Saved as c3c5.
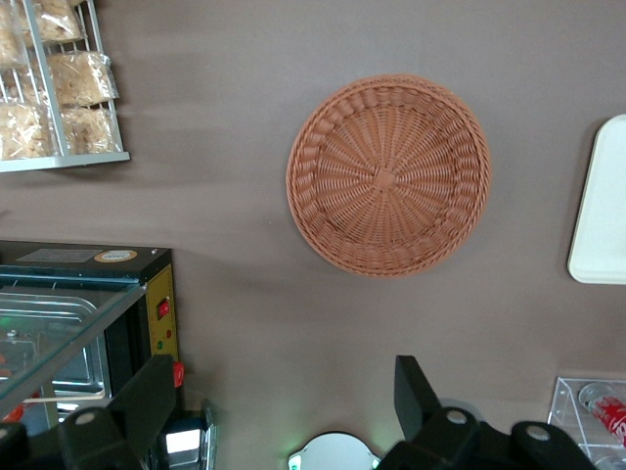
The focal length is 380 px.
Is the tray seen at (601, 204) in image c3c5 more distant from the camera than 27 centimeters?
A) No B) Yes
B
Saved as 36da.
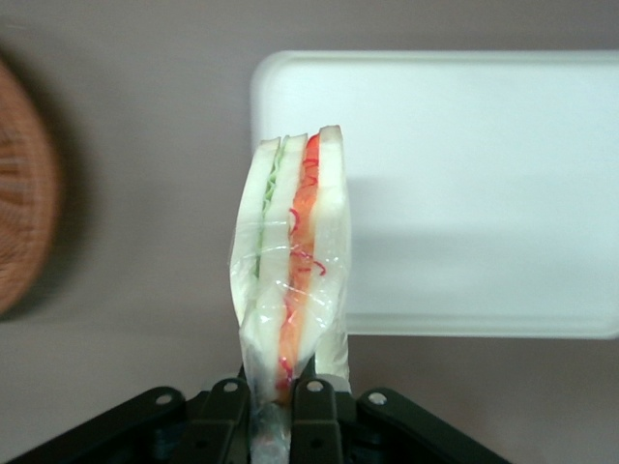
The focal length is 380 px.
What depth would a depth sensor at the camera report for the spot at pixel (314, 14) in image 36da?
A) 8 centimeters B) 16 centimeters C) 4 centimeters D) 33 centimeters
D
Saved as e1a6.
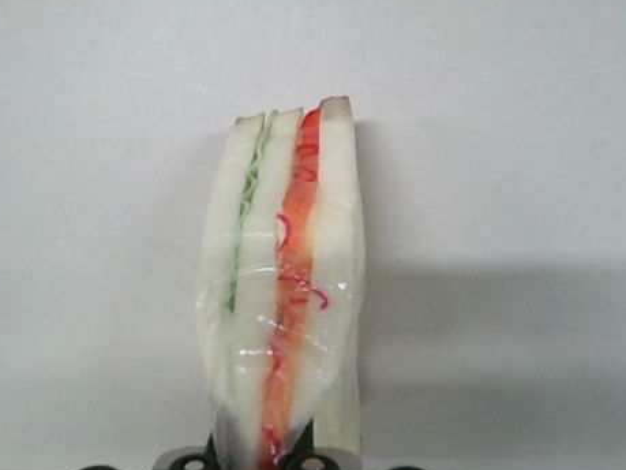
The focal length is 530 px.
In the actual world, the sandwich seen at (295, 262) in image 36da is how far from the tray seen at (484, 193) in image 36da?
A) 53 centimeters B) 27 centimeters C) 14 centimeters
B
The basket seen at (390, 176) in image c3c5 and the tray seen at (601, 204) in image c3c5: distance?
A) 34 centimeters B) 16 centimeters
A
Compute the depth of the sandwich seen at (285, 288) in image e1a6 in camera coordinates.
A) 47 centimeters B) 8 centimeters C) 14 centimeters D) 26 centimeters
C
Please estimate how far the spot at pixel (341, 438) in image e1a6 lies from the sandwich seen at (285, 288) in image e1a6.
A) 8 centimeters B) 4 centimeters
B
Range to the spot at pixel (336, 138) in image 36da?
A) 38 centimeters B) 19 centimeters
B
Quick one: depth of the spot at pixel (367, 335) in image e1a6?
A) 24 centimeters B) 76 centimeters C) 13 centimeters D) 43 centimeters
A
